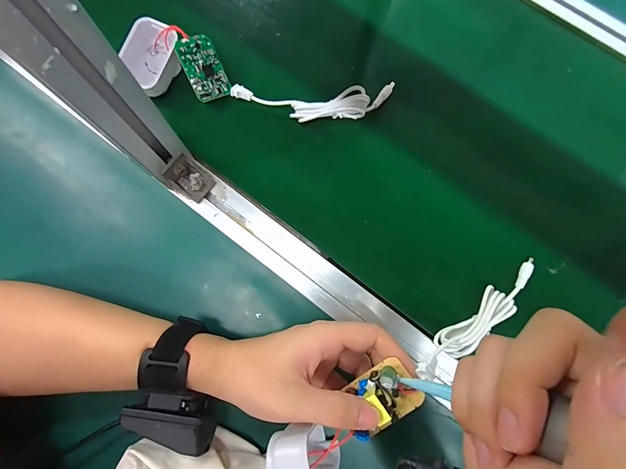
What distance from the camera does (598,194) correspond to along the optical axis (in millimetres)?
386

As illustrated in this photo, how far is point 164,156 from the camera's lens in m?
0.279

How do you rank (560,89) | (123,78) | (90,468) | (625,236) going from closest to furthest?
(123,78), (90,468), (625,236), (560,89)

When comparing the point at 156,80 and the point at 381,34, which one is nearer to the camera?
the point at 156,80

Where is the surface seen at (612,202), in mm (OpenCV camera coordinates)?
(350, -37, 372)

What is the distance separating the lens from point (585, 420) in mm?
87

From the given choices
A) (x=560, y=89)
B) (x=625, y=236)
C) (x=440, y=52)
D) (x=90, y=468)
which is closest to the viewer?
(x=90, y=468)

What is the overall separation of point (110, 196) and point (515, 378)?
35.3 centimetres

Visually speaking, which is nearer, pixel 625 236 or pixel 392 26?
pixel 625 236

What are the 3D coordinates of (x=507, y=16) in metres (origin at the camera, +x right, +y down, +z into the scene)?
(0.258, -0.289, 0.423)

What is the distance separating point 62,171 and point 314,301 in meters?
0.287

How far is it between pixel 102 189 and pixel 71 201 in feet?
0.112

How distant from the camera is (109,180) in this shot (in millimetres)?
317

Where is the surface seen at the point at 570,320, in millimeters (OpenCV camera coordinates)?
(95, 32, 118)

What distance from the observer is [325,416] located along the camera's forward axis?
0.657 ft

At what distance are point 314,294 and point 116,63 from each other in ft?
0.747

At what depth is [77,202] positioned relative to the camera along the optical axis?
0.321m

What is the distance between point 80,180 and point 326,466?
1.147 ft

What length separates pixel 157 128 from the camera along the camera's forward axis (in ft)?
0.836

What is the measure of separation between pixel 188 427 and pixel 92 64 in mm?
245

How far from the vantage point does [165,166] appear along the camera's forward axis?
0.942ft

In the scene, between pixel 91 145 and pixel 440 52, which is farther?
pixel 440 52

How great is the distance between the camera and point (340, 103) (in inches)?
13.03
